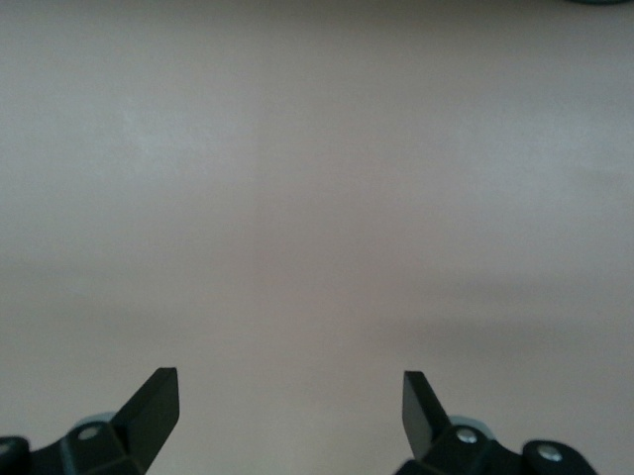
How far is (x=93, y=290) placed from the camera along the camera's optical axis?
595 millimetres

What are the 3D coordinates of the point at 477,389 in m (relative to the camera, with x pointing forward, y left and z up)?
(0.607, -0.252, -0.240)

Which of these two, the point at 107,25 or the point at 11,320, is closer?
the point at 107,25

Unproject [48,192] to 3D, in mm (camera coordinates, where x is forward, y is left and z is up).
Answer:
(576, 412, 71)

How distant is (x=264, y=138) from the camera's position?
1.843ft

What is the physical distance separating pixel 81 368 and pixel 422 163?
0.625m

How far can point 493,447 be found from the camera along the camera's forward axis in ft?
0.334

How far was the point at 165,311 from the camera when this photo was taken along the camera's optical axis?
1.960 ft

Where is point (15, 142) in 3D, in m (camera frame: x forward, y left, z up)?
(0.567, 0.455, 0.145)

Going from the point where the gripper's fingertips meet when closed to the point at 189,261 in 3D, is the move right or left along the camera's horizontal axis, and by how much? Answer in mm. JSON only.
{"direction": "left", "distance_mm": 188}

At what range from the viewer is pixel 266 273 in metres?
0.587

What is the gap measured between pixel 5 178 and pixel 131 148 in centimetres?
20.0

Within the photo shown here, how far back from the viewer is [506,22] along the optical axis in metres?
0.539

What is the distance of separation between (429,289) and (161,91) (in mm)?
495

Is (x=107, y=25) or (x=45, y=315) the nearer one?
(x=107, y=25)

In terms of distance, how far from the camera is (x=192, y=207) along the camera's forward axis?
0.576m

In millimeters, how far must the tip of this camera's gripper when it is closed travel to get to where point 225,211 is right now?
443

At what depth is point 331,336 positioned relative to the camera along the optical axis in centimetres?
59.9

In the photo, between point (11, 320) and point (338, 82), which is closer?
point (338, 82)

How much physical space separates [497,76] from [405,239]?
269 millimetres

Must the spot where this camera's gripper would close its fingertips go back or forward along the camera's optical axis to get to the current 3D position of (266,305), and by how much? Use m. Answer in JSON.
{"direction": "forward", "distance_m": 0.430}

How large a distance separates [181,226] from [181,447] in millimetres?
369

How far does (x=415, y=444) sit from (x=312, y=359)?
0.493 metres

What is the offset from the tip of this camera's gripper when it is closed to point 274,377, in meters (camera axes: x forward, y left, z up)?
(0.445, 0.060, -0.161)

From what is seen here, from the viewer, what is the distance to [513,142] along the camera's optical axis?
1.833 ft
